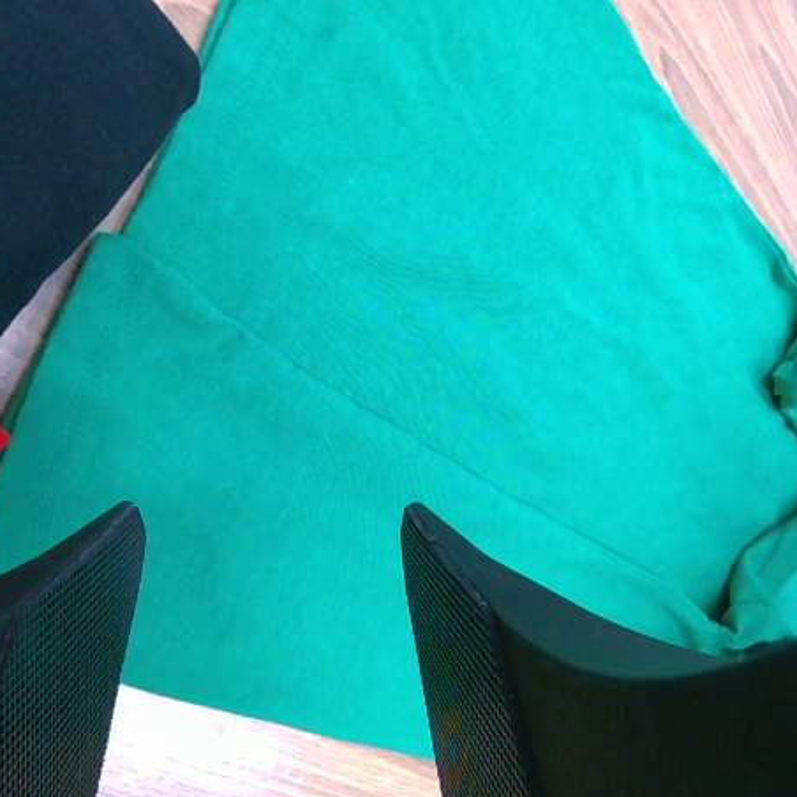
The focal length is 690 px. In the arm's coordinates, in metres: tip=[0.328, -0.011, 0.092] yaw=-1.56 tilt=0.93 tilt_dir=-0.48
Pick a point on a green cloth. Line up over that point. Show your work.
Green cloth: at (436, 260)
Spot straight below the gripper: (147, 474)
Gap right in the picture ≈ 0.116 m
Gap up in the picture ≈ 0.074 m
Picture right, in the arm's axes = (cos(yaw), sin(yaw)) = (cos(-1.56), sin(-1.56)) = (0.011, -1.000)
Picture up, in the arm's axes = (-sin(yaw), cos(yaw)) = (1.000, 0.011)
Move = gap right × picture right + gap up × picture up = 0.116 × (0.011, -1.000) + 0.074 × (1.000, 0.011) = (0.075, -0.115) m
Target = tip + move = (0.328, -0.011) + (0.075, -0.115) = (0.403, -0.126) m
Distance to move = √(0.075² + (-0.115)²) = 0.137 m
Lined up before moving (within 0.02 m)? 0.137 ≥ 0.02, so no
